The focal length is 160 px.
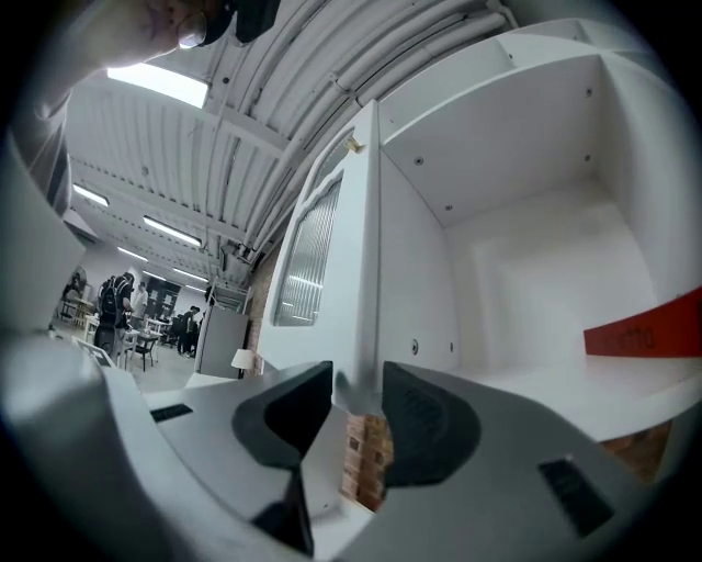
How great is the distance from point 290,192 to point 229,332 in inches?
70.77

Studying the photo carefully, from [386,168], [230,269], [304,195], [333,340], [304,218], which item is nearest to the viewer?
[333,340]

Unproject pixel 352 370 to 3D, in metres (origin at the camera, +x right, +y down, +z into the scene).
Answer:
(-0.001, 0.063, 0.109)

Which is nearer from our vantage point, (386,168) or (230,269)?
(386,168)

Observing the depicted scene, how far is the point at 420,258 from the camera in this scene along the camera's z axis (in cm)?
20.2

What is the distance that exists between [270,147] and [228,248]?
254.5 cm

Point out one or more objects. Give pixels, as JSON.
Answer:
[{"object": "cabinet", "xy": [527, 251]}]

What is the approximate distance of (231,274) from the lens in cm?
367.5

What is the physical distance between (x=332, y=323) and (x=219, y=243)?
13.356 ft

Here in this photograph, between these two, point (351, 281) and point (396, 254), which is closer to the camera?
point (351, 281)

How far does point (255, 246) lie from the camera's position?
223.0 cm

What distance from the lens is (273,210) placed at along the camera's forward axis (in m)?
1.575

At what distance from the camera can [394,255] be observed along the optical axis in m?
0.154

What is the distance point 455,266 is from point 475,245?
0.059 meters

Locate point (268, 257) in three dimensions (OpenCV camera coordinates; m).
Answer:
(-1.365, -0.381, 2.443)

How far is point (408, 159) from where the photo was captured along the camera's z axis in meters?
0.222

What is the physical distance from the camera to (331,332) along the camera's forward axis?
0.421 feet

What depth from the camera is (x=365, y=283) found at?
12.9cm
